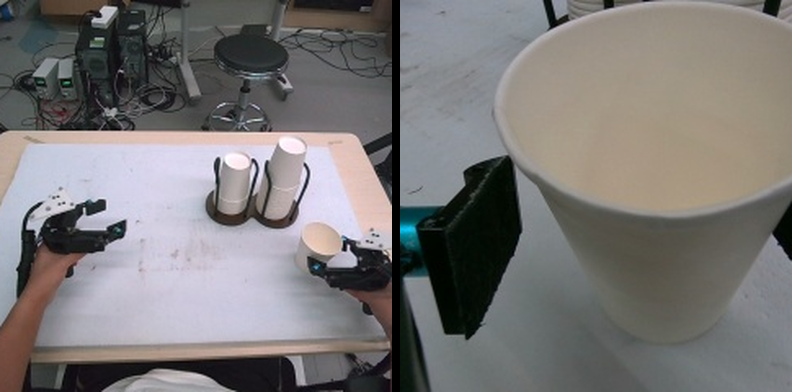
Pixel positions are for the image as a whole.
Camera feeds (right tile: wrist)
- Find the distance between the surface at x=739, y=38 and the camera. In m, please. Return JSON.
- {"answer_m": 0.086}
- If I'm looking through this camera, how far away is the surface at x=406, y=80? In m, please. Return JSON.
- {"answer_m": 0.281}
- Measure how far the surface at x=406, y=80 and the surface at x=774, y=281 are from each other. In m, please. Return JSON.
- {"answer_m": 0.288}
